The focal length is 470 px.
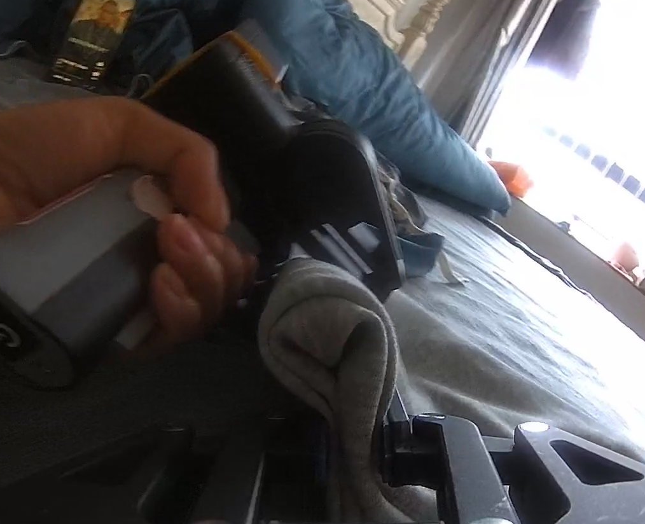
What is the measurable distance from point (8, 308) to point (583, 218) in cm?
287.5

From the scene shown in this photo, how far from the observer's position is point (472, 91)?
1.98m

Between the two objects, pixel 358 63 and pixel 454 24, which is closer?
pixel 358 63

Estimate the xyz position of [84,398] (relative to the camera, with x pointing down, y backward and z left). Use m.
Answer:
(0.053, -0.168, 0.096)

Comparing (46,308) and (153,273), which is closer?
(46,308)

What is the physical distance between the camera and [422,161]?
105.8cm

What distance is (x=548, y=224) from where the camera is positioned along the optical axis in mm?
2074

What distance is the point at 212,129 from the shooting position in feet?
0.59

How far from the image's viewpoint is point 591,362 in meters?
0.64

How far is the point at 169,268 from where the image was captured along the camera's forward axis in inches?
5.25

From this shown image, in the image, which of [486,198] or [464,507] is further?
[486,198]

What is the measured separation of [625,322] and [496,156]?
1101 millimetres

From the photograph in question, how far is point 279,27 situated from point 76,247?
0.67 metres

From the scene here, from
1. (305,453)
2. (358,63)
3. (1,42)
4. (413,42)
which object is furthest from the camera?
(413,42)

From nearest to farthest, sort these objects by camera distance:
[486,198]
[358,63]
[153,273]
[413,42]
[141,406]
[153,273], [141,406], [358,63], [486,198], [413,42]

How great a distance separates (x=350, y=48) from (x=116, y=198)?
2.545 feet

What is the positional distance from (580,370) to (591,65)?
2.39m

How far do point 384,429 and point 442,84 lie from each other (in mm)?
2228

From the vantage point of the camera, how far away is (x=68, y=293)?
104 mm

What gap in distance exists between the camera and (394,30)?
64.70 inches

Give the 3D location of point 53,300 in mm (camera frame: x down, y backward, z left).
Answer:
(8, -100, 64)

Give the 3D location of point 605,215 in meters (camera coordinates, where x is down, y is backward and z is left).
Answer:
(-0.287, -2.413, -1.642)

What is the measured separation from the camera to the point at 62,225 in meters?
0.11
